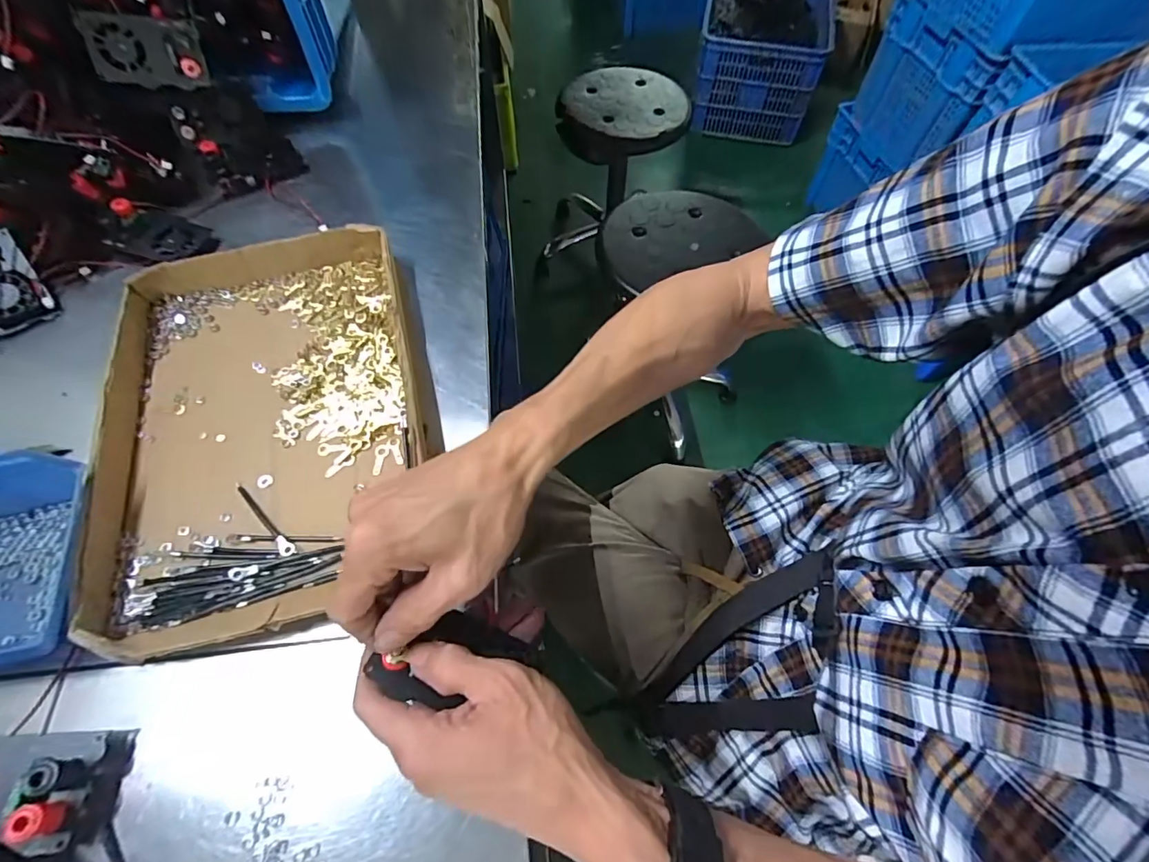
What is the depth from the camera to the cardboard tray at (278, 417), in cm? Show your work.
Edge pixels: (254, 243), (254, 637)
True size across the view ≈ 30.9 cm
Apparent size = 637 − 243 = 394 px
Focal length ≈ 490 px
Depth = focal length × true size ÷ apparent size = 490 × 30.9 ÷ 394 = 38.4 cm
